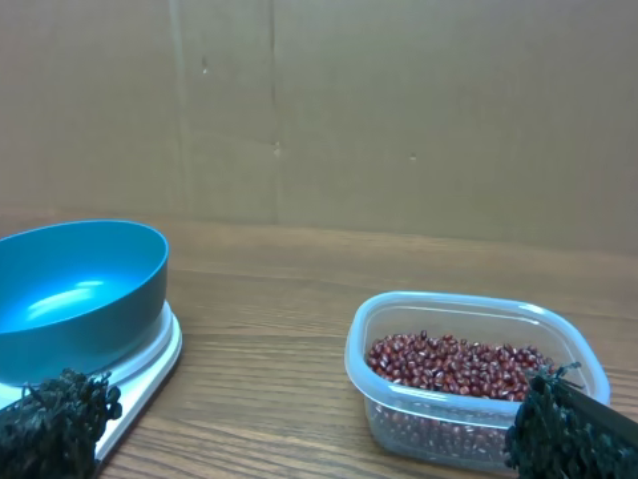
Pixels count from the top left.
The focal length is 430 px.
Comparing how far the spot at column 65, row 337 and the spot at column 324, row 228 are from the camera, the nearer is the spot at column 65, row 337.
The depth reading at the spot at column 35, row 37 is 0.61 m.
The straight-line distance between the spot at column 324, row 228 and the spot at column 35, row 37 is 0.50 m.
